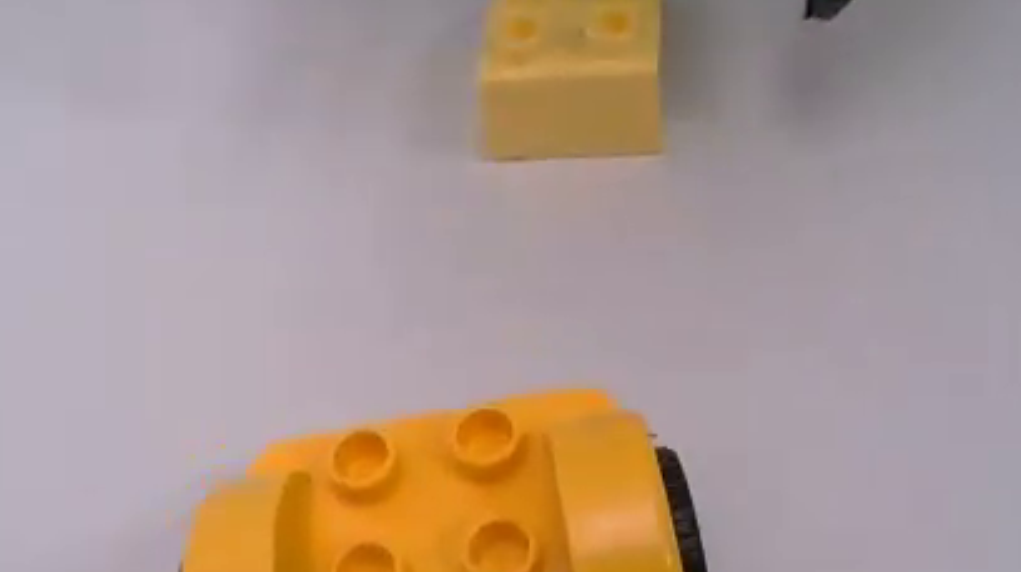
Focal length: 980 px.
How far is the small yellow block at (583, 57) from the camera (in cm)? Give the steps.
Real span ≈ 3.1 cm
Edge pixels: (480, 57), (658, 57)
Span in pixels = 658 - 480 = 178 px
Depth = focal length · real span / span in pixels = 980 · 3.1 / 178 = 17.1 cm
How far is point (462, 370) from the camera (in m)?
0.16
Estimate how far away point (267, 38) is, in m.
0.23
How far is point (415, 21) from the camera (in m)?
0.22
